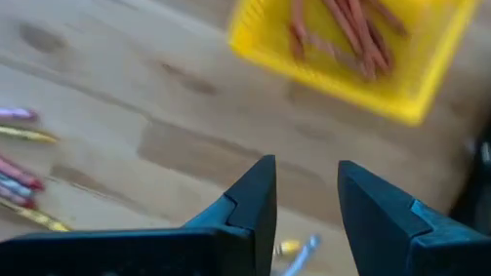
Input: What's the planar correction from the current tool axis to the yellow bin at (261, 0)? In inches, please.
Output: 1.2 inches left and 2.2 inches up
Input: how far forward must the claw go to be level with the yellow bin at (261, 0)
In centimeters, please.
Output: 15.9 centimeters
